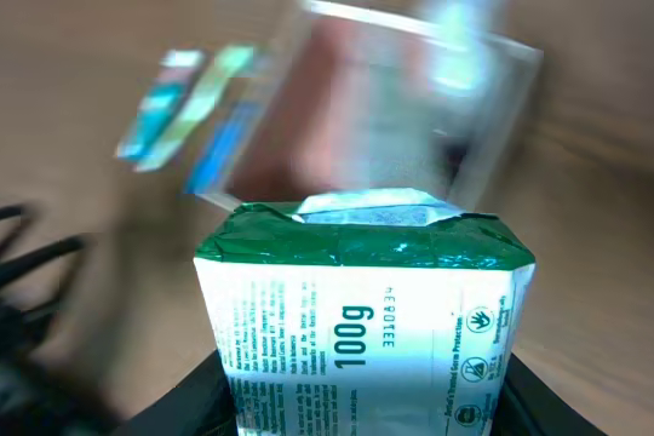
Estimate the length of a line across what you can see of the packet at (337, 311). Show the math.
Physical size ≈ 5.0 cm
Opposite edges: (207, 311), (520, 311)
Apparent size = 520 − 207 = 313 px
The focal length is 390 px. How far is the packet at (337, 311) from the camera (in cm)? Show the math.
Depth = focal length × physical size / apparent size = 390 × 5.0 / 313 = 6.2 cm
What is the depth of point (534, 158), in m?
0.338
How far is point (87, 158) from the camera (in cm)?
49.7
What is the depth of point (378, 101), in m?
0.394
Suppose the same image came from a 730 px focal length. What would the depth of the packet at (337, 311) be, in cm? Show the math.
Depth = focal length × physical size / apparent size = 730 × 5.0 / 313 = 11.7 cm
